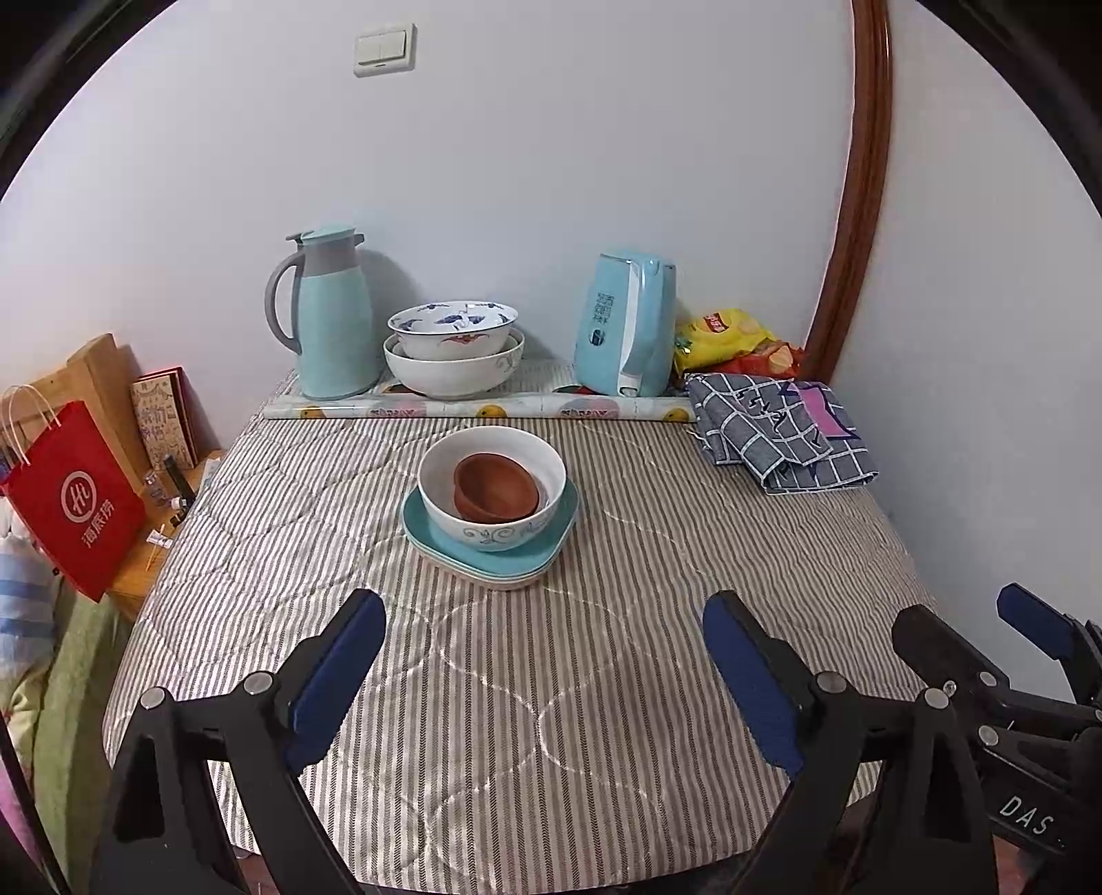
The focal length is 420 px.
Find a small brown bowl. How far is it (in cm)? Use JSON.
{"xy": [495, 489], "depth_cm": 35.1}
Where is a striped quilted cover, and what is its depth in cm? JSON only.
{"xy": [552, 734], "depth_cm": 25.1}
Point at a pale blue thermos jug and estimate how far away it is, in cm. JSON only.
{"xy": [335, 343], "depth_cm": 50.0}
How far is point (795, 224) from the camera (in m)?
0.549
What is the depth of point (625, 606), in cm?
33.6
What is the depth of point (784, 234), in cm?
56.2
